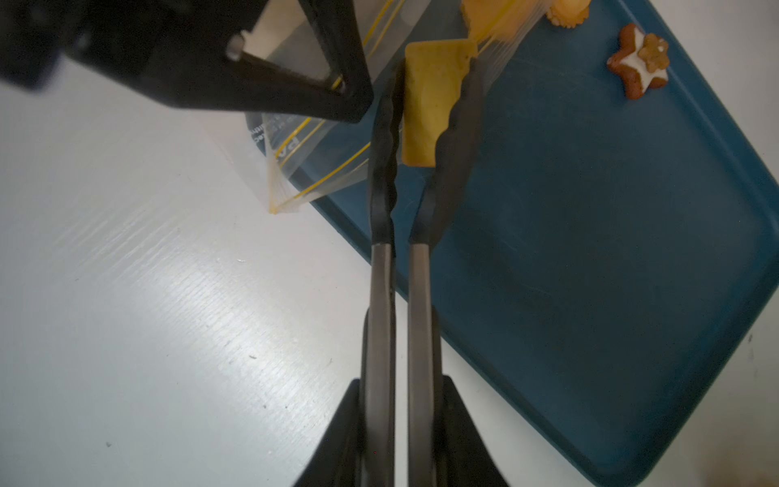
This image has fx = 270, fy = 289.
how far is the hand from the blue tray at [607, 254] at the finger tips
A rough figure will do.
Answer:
About 0.20 meters.
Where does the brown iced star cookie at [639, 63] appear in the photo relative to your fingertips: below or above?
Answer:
Above.
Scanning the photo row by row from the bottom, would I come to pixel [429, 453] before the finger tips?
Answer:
Yes.
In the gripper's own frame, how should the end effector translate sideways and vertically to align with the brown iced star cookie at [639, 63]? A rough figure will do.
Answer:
0.18 meters to the right and 0.11 meters up.
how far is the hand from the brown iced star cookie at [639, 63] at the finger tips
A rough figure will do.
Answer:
About 0.27 meters.
